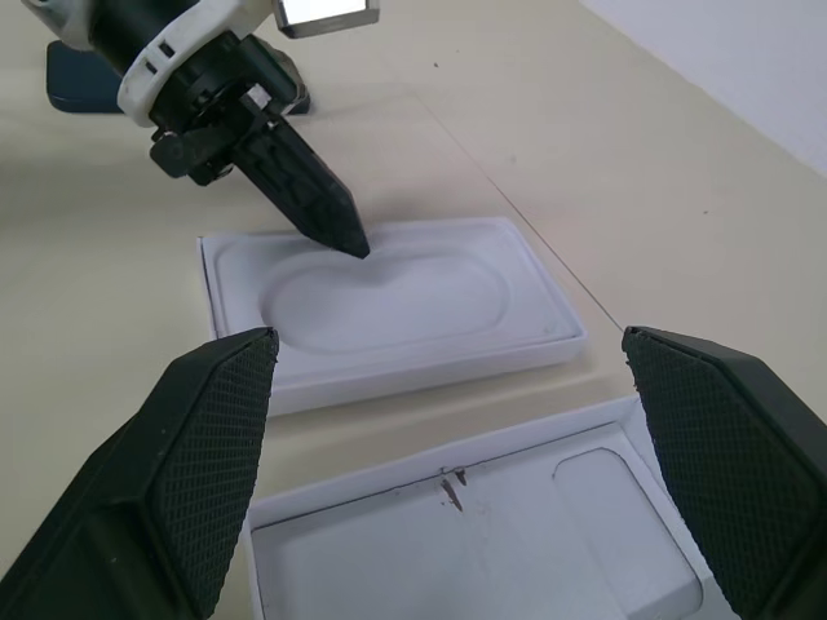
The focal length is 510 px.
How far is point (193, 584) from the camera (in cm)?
6.4
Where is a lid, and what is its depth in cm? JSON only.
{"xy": [178, 503], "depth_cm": 6.2}
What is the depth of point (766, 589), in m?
0.06
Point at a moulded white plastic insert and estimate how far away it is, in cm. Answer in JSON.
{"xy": [452, 300], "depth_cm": 27.7}
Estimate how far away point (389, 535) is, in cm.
19.3
